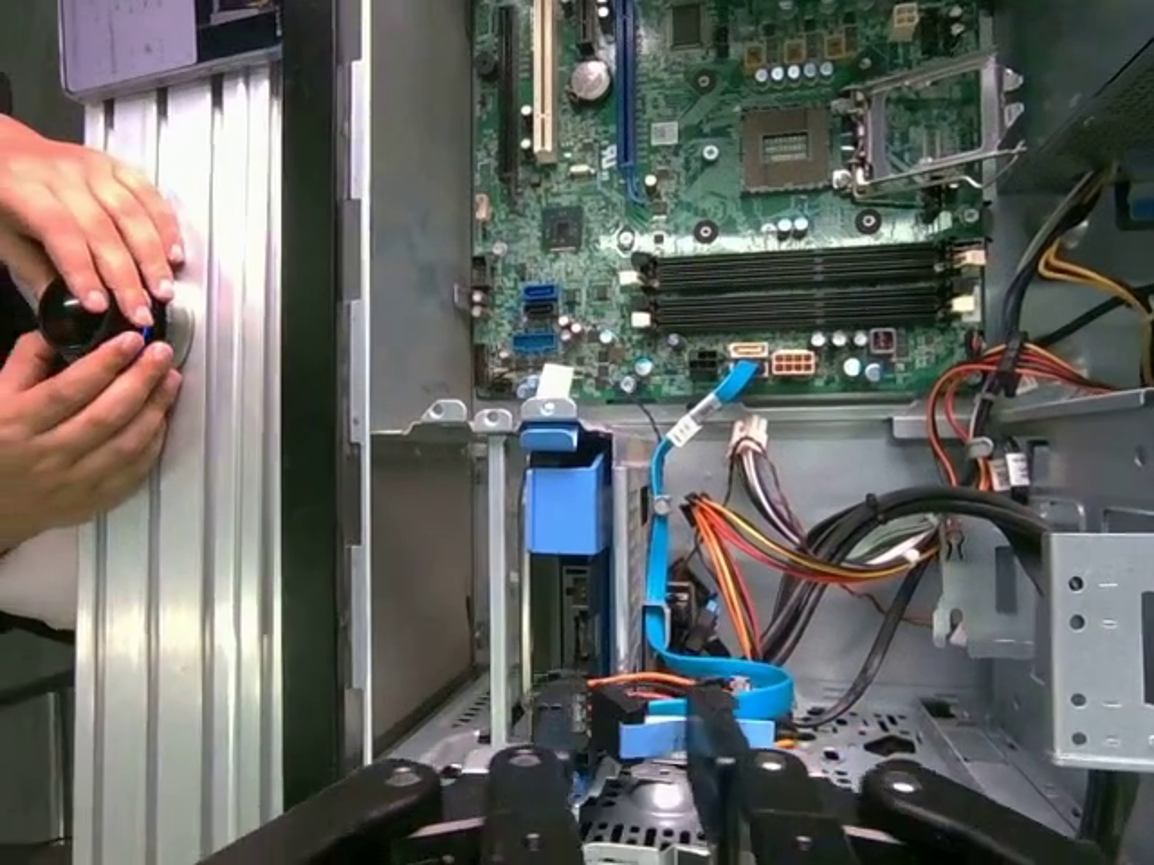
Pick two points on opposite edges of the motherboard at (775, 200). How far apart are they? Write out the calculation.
True size ≈ 24.4 cm
Edge pixels: (475, 200), (981, 200)
Size in the image = 981 - 475 = 506 px
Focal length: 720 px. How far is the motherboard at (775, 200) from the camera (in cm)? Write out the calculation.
Depth = focal length × true size / size in the image = 720 × 24.4 / 506 = 34.7 cm
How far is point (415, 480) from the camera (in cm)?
31.3
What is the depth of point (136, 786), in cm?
44.0
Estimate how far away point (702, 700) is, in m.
0.142
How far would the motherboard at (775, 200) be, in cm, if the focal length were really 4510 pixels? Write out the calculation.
Depth = focal length × true size / size in the image = 4510 × 24.4 / 506 = 217.5 cm
